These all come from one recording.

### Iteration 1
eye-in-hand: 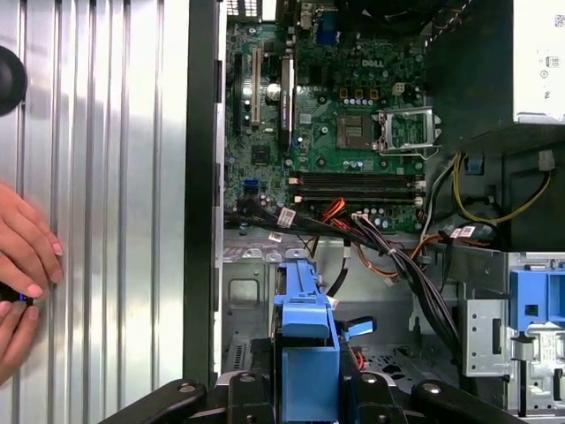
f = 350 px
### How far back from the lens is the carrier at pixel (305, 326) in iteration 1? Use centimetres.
Depth: 12.5 centimetres.


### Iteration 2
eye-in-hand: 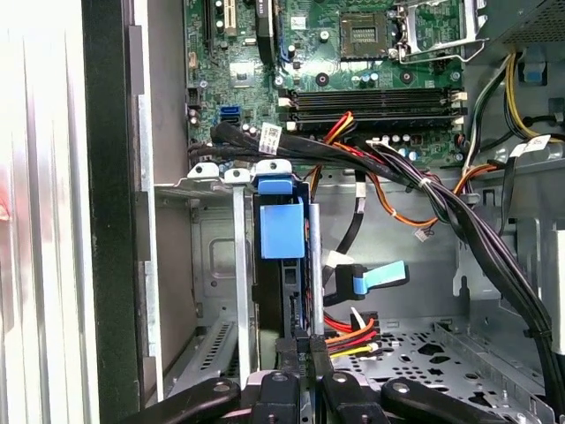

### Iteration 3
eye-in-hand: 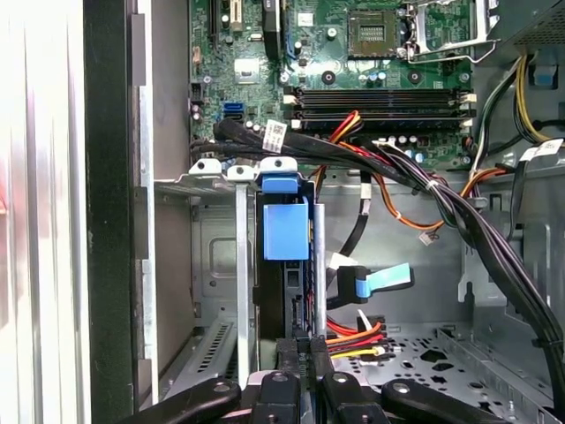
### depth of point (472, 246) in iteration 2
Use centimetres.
21.5 centimetres from the camera.

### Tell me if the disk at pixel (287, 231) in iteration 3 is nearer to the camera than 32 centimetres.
yes

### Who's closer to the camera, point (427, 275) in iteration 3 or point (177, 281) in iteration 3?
Should be point (177, 281) in iteration 3.

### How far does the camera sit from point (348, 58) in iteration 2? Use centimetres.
Somewhere near 30.6 centimetres.

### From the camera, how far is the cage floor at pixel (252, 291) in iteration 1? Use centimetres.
The depth is 41.8 centimetres.

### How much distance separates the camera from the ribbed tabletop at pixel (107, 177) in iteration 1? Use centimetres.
About 41.3 centimetres from the camera.

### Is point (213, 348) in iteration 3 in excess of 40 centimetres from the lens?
no

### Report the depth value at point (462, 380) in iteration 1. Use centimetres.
Approximately 29.6 centimetres.

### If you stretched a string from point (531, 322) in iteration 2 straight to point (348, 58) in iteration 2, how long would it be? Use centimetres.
That's roughly 24.2 centimetres.

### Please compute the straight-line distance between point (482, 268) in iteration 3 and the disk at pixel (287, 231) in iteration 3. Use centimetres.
Around 18.1 centimetres, point to point.

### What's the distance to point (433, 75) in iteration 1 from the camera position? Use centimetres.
41.0 centimetres from the camera.

